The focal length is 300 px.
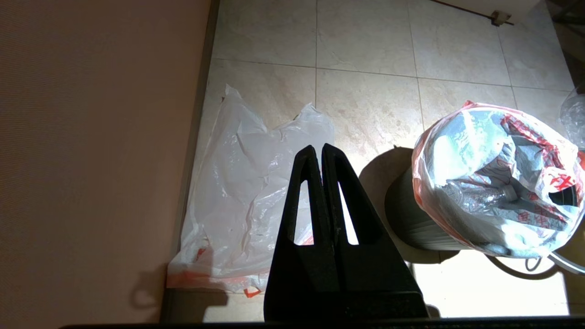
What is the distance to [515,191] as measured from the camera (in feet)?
1.606

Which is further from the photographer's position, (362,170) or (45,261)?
(362,170)

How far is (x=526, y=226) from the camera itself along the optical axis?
44.7 centimetres

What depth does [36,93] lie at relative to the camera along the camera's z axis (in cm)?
21.3

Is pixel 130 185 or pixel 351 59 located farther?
pixel 351 59

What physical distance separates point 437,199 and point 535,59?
86.1 centimetres

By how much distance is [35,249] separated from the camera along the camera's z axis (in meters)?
0.226

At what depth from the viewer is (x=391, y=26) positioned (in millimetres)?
950

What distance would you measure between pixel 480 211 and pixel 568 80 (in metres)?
0.835

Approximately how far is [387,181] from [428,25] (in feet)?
1.902

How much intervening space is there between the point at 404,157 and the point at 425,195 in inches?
13.66

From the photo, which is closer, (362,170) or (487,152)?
(487,152)

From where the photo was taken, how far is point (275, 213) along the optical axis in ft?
1.812

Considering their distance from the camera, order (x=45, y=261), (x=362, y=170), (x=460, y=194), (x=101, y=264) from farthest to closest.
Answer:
(x=362, y=170)
(x=460, y=194)
(x=101, y=264)
(x=45, y=261)

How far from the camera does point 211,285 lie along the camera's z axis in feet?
1.850

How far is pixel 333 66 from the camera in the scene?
86.8cm

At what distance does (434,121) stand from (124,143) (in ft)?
2.579

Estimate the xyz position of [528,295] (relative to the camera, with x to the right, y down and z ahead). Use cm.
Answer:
(56.9, 30.0, 70.6)

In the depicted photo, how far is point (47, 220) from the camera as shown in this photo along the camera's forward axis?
23.5cm

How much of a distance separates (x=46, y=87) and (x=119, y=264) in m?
0.226

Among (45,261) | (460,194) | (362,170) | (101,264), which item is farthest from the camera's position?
(362,170)

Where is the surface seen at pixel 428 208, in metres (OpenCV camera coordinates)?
(0.217, 0.061, 0.468)

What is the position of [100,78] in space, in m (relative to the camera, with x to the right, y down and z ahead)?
(-0.183, -0.088, 0.288)
